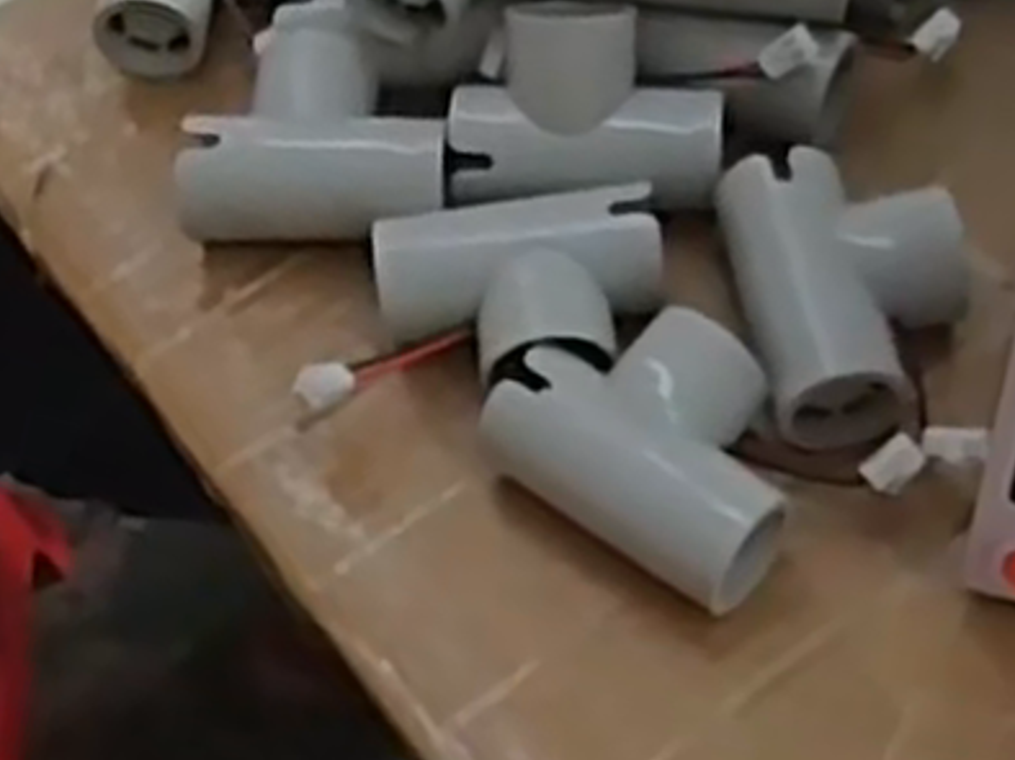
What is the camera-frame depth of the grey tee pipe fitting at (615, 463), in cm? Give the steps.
Edge pixels: (501, 375), (774, 563)
Physical size across the view ≈ 8.1 cm
Size in the image = √((774 − 501)² + (563 − 375)²) = 331 px
Focal length ≈ 1860 px
Depth = focal length × physical size / size in the image = 1860 × 8.1 / 331 = 45.5 cm
